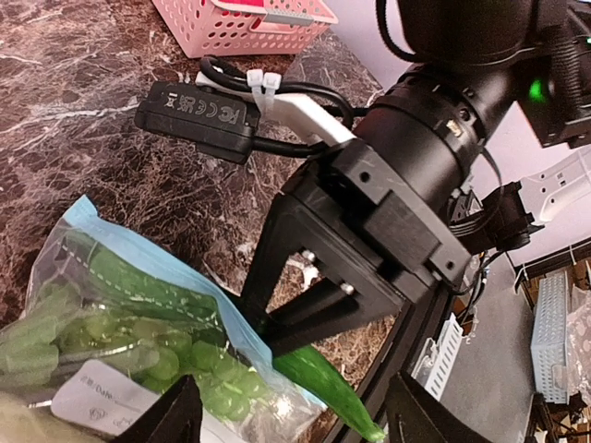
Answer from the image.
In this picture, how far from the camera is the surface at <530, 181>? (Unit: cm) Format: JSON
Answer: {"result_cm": 32.8}
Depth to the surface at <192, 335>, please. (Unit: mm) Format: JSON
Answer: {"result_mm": 127}
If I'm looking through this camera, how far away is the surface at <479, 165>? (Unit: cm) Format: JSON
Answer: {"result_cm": 58.6}
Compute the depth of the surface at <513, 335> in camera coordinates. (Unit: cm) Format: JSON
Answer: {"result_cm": 50.3}
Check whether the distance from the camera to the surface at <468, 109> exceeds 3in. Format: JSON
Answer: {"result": true}
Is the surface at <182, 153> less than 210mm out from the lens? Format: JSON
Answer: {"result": false}
